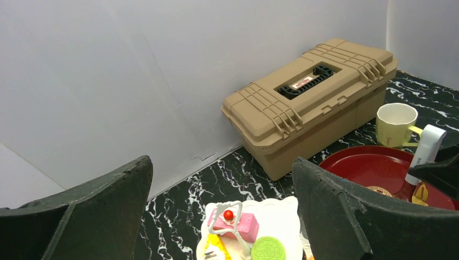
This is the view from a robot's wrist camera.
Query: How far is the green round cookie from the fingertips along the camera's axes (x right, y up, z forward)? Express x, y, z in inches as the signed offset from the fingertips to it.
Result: [2.3, -5.3, 6.0]
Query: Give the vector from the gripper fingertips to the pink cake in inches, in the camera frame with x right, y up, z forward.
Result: [1.3, -4.2, 6.3]
